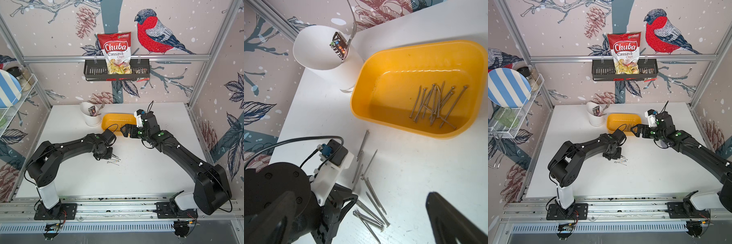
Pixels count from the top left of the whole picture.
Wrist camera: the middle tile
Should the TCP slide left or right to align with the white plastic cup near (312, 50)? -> left
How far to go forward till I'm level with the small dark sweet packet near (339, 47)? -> 35 cm
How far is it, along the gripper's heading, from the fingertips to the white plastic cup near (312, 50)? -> 34 cm
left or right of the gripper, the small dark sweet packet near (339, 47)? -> left
